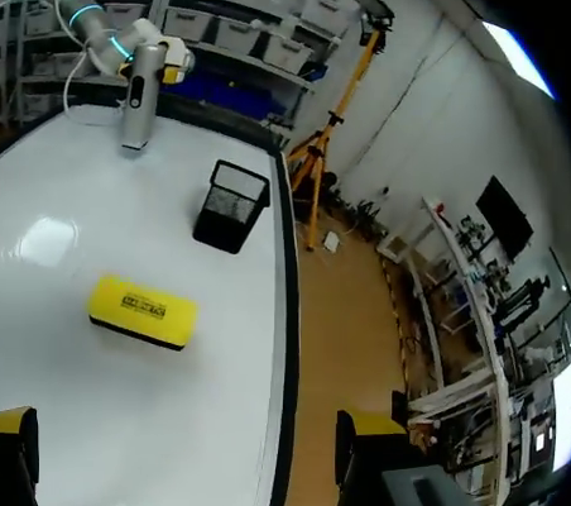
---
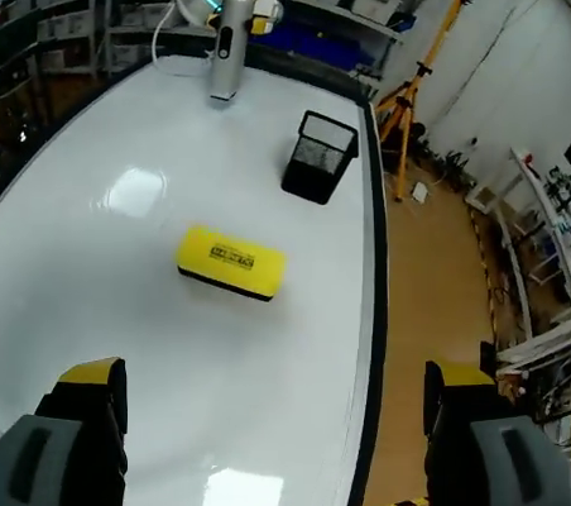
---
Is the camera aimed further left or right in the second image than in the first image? left
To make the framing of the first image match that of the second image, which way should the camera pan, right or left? left
